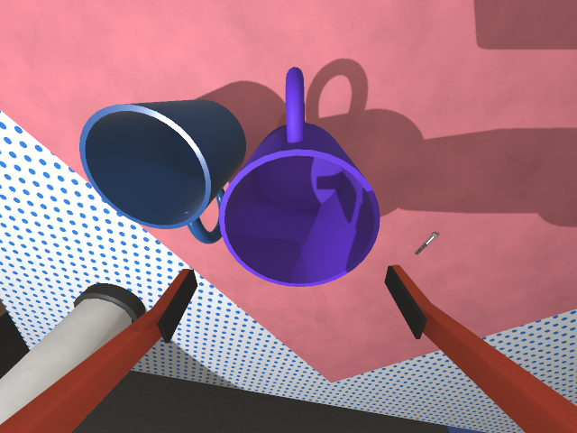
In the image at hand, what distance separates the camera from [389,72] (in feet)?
0.589

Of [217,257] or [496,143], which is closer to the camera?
[496,143]

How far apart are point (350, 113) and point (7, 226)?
0.427m

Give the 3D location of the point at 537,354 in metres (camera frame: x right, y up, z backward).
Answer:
(0.403, -0.222, -0.356)

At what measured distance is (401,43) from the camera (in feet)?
0.558

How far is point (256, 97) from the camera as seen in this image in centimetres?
19.2

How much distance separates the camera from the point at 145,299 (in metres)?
0.331

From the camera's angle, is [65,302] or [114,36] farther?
[65,302]

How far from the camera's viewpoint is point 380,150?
209 millimetres

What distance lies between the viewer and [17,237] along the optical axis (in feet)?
0.928

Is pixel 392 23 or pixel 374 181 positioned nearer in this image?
pixel 392 23

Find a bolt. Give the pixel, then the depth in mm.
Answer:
(427,242), 253 mm

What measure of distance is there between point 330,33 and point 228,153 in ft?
0.399

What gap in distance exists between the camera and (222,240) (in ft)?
0.884

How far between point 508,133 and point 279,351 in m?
0.419

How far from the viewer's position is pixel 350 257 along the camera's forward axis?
144 mm

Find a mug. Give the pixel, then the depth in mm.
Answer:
[299, 204], 237 mm

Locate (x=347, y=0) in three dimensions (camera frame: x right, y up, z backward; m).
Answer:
(0.043, 0.156, -0.159)

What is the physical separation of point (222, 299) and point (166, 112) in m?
0.274
